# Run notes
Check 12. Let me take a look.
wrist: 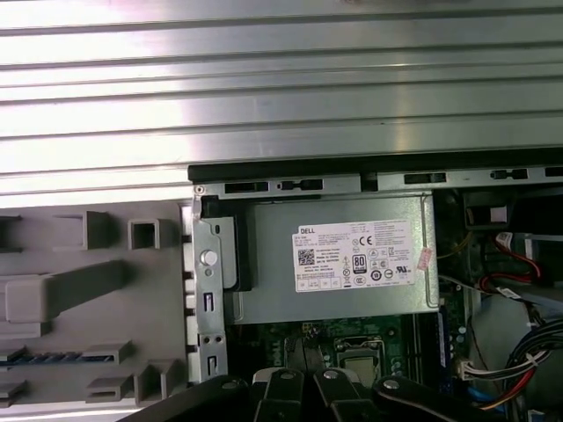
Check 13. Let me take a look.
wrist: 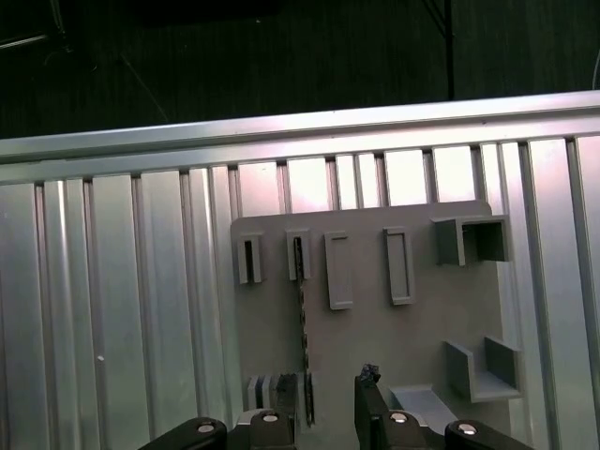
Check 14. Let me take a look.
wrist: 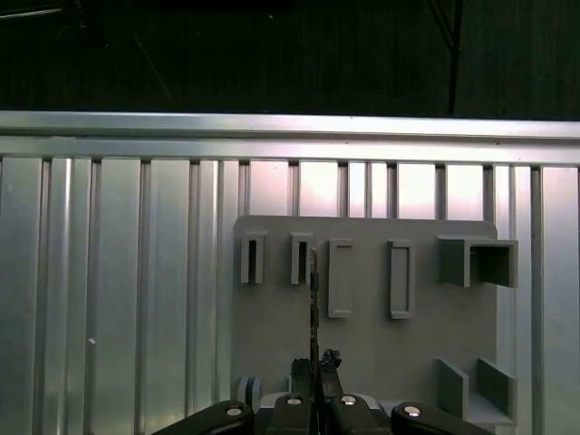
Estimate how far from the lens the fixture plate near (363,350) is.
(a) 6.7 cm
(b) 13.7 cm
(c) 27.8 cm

c

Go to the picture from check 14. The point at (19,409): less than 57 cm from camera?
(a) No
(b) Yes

b

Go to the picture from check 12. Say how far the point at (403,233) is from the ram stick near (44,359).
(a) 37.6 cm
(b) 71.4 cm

a

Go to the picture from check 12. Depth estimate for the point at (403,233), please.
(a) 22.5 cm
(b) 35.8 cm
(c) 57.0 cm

a

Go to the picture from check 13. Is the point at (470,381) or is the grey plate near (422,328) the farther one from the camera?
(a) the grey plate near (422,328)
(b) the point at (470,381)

a

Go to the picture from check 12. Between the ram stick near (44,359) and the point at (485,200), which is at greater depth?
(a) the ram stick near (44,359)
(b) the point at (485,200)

a

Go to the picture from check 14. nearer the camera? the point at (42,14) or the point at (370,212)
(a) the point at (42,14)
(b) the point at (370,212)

b

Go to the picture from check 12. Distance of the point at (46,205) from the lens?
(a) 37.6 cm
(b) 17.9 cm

a

